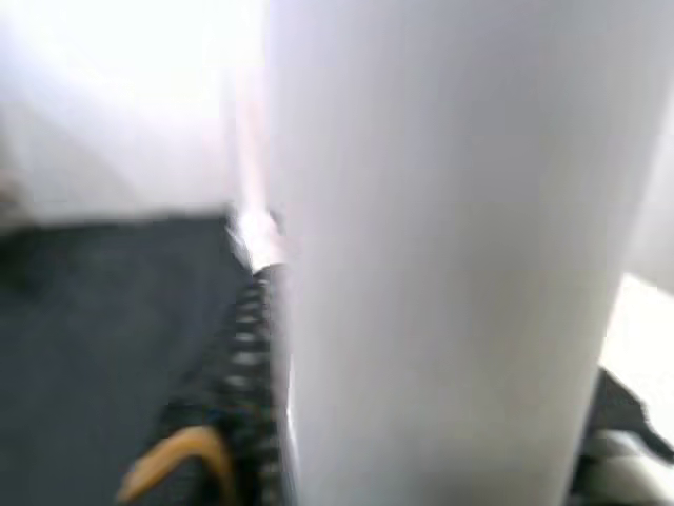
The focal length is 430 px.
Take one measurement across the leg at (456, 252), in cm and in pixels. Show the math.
True size ≈ 4.6 cm
Edge pixels: (290, 252), (625, 252)
Size in pixels = 625 - 290 = 335 px
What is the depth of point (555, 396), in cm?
6.2
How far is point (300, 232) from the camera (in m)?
0.060
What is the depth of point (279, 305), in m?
0.073
